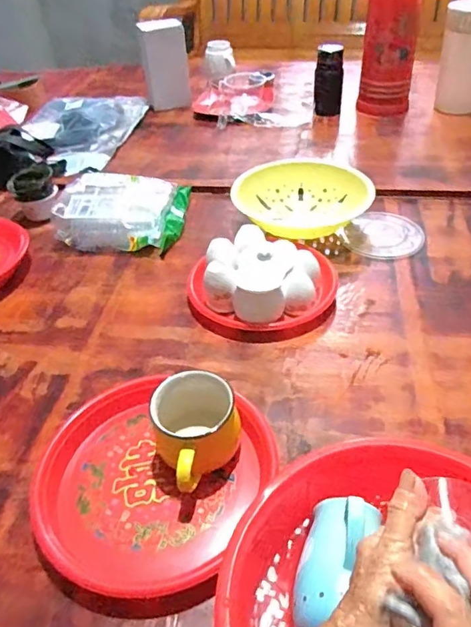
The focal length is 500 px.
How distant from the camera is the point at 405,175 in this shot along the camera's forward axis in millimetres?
1017

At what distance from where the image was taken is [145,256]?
88.2 cm

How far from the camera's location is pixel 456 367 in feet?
2.121

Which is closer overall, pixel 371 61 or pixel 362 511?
pixel 362 511

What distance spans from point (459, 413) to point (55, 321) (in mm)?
575

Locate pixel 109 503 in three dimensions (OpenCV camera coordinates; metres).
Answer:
(-0.134, 0.202, 0.534)

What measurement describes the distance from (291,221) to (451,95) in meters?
0.646

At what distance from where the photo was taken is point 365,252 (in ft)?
2.792

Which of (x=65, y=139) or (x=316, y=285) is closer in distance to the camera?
(x=316, y=285)

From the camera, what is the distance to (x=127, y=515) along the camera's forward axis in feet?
1.715

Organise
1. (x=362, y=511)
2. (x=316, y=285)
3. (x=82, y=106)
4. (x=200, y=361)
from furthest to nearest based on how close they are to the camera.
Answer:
(x=82, y=106) → (x=316, y=285) → (x=200, y=361) → (x=362, y=511)

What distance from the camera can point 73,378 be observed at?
67.9 cm

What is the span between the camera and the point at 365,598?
0.310 m

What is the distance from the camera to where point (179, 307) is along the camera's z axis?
77.6cm

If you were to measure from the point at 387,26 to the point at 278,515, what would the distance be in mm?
1177

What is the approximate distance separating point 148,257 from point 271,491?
1.778 feet

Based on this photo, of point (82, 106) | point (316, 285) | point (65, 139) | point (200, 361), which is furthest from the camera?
point (82, 106)

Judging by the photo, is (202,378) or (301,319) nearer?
(202,378)

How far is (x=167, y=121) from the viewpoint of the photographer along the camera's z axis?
4.414 ft

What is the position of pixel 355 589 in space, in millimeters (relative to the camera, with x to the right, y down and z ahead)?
(77, 177, 319)

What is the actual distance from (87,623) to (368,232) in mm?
712

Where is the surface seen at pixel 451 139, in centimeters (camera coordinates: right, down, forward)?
(49.5, -39.9, 114.5)

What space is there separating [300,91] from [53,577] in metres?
1.409
